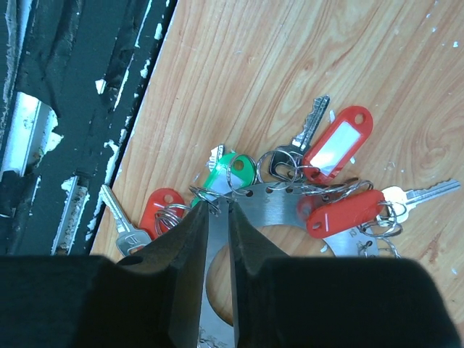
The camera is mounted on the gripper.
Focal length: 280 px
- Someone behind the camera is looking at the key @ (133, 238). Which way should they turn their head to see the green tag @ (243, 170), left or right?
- right
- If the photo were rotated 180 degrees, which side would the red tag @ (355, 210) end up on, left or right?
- left
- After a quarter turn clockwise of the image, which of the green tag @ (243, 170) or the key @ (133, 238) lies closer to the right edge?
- the green tag
